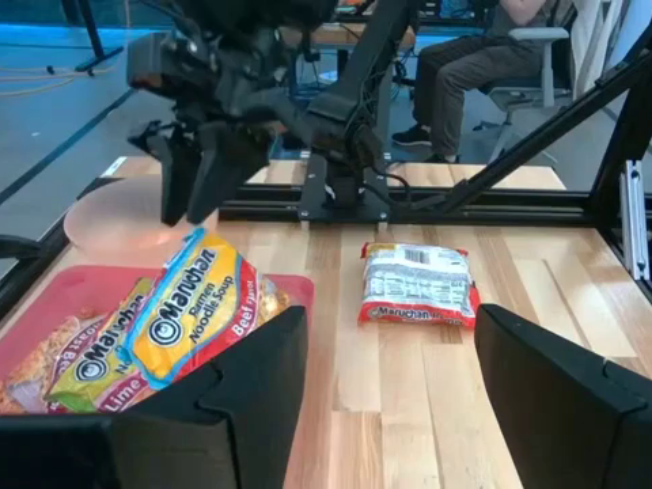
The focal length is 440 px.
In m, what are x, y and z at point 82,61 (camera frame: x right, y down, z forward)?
(-2.186, -1.644, 4.117)

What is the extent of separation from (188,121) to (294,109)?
9.7cm

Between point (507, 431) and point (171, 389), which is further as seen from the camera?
point (507, 431)

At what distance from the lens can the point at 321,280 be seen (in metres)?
0.529

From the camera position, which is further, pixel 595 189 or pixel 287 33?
pixel 595 189

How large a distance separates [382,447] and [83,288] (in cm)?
32.4

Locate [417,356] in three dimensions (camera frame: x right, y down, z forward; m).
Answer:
(0.092, 0.112, 0.433)

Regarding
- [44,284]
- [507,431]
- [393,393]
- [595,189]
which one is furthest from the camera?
[595,189]

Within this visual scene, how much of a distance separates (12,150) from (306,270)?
116.99 inches

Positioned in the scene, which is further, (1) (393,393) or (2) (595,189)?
(2) (595,189)

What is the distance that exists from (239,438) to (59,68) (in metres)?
4.821

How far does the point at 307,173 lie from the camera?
0.682 m

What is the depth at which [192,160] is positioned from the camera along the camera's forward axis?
1.282 ft

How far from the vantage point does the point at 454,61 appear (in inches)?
76.46

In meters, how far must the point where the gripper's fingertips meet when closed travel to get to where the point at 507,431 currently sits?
0.034

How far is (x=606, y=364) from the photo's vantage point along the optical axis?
7.1 centimetres

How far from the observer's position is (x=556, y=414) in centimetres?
7.0

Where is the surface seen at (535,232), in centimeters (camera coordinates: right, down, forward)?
(29.4, -1.6, 59.5)

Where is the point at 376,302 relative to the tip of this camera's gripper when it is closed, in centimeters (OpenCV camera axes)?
(3.6, 4.0, 35.1)

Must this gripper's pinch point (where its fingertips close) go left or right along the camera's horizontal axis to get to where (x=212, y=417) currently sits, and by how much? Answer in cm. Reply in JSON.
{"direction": "left", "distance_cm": 3.3}

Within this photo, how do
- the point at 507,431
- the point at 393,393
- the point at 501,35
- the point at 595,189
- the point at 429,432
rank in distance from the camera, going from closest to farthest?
the point at 507,431 < the point at 429,432 < the point at 393,393 < the point at 595,189 < the point at 501,35

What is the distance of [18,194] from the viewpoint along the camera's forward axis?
7.766 feet

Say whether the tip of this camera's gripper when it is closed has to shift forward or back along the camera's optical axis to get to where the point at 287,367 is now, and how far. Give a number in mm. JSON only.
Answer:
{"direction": "back", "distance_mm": 25}

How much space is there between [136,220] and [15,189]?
2.315 m

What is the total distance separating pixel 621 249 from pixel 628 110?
0.178 metres

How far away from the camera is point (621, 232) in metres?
0.575

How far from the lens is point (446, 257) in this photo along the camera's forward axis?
0.504 metres
